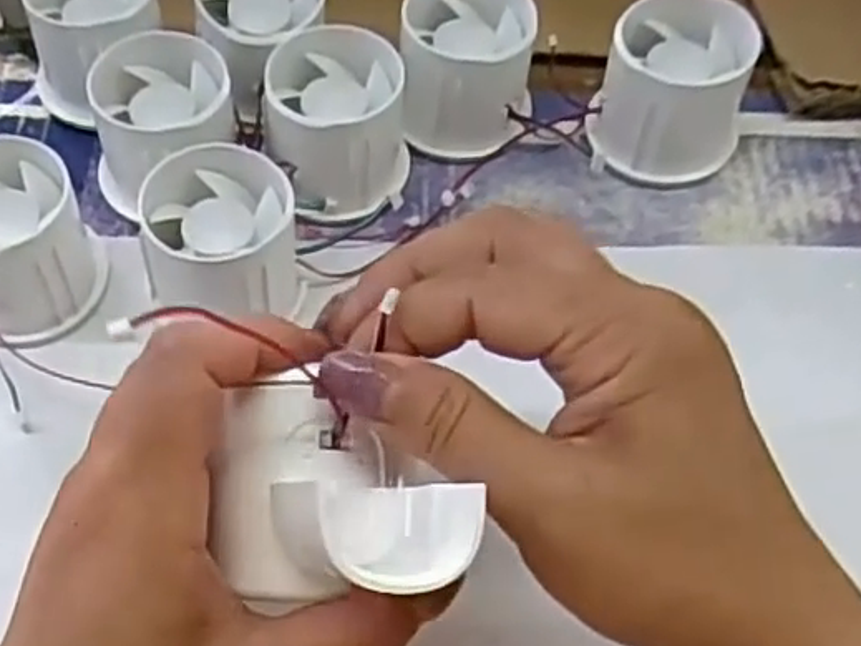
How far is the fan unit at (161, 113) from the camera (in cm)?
38.9
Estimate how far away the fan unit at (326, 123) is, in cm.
39.3
